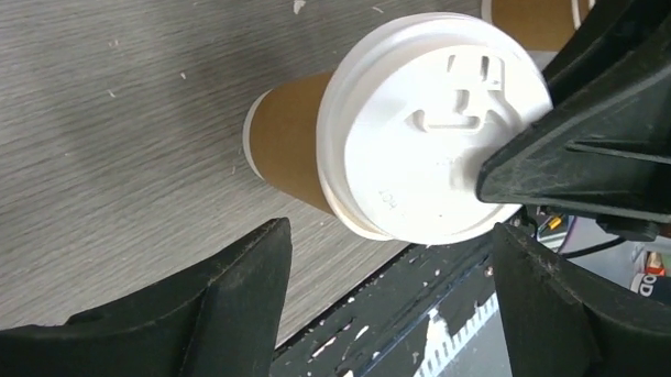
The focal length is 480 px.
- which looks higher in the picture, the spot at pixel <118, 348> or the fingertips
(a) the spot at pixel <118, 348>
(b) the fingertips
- (b) the fingertips
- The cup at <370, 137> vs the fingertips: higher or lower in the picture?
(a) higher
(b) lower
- (a) higher
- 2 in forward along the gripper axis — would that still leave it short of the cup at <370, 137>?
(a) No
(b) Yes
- (a) No
